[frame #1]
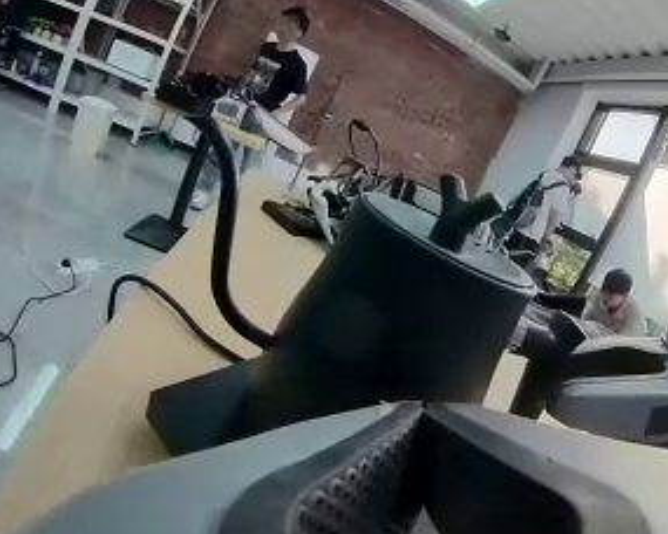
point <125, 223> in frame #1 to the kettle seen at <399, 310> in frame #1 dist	7.1 ft
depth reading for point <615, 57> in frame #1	7.8 ft
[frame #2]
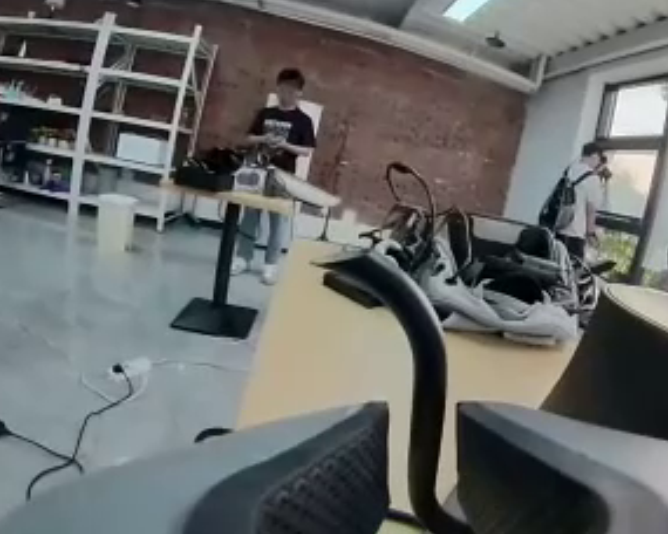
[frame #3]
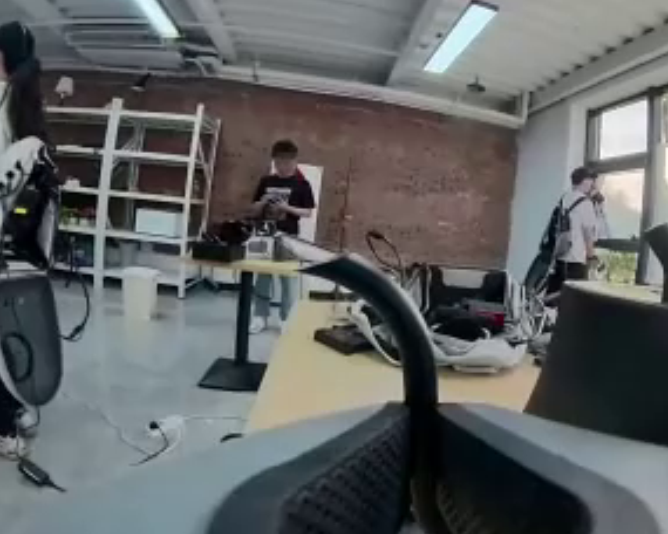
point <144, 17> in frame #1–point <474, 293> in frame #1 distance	14.7 ft
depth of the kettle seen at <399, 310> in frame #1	0.4 ft
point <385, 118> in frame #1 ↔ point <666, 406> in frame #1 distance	13.8 ft
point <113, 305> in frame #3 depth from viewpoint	10.2 ft
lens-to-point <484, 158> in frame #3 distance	13.6 ft
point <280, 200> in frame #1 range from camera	2.5 ft
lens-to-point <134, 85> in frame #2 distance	11.3 ft
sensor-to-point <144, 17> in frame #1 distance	10.2 ft
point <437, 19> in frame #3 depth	8.5 ft
